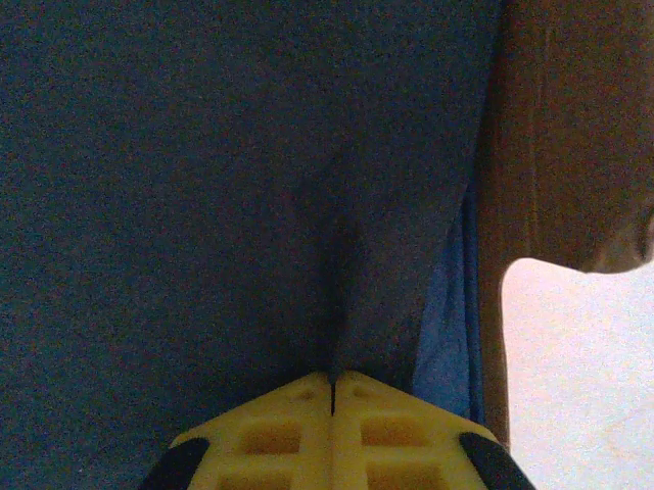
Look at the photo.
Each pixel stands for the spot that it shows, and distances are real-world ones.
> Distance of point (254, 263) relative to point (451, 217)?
Approximately 47 mm.
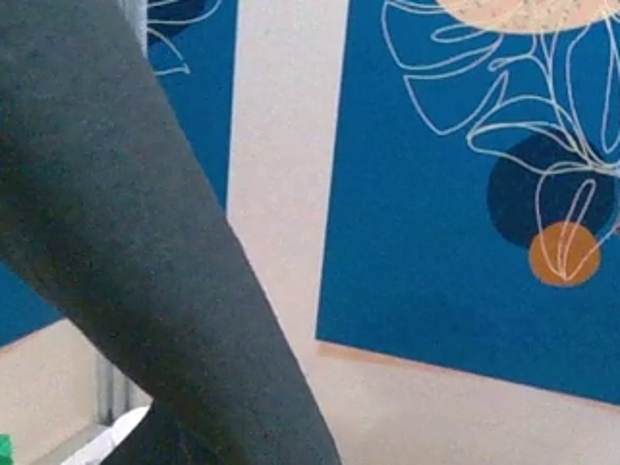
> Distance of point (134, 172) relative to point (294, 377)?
Approximately 24 mm.
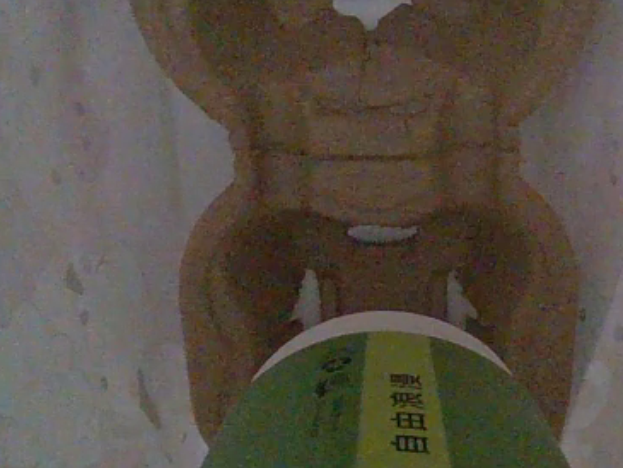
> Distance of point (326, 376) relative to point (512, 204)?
Approximately 94 mm.
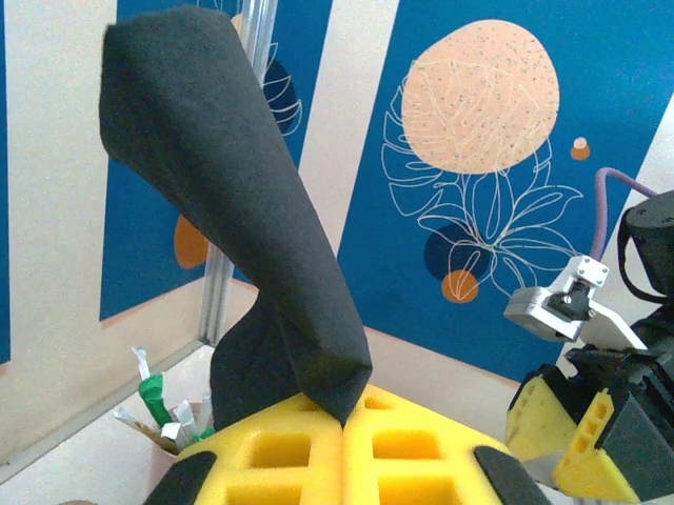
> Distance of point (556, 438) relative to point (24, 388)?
Approximately 605 mm.
